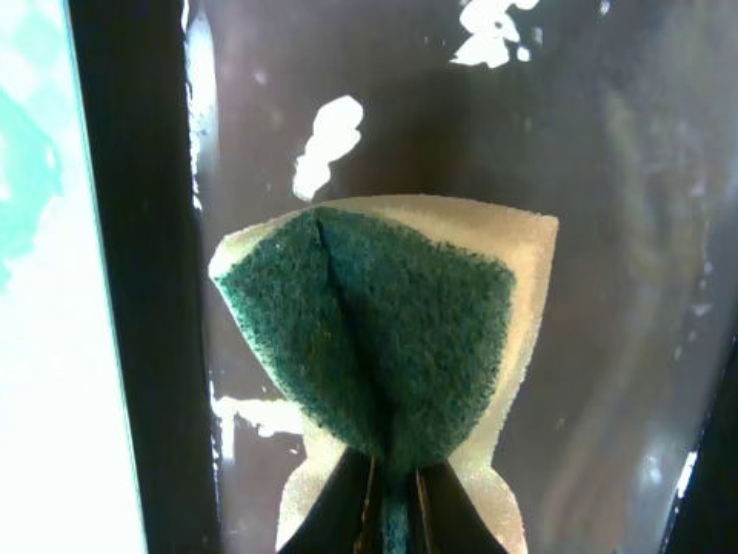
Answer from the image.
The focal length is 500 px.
Is the separation between pixel (x=462, y=388) and the camera under 20 cm?
[A] Yes
[B] No
A
Does pixel (x=405, y=154) lie farther from the camera than pixel (x=465, y=420)?
[A] Yes
[B] No
A
depth from camera for pixel (x=212, y=103)
[A] 21 cm
[B] 15 cm
B
Which one is farther, camera-wise: pixel (x=431, y=137) or pixel (x=214, y=400)?
[A] pixel (x=431, y=137)
[B] pixel (x=214, y=400)
B
So how far is pixel (x=212, y=103) from pixel (x=638, y=282)?
[A] 14 cm
[B] 8 cm
A
Say whether pixel (x=638, y=282) is located less than 27 cm from the camera that shot this.
[A] Yes
[B] No
A
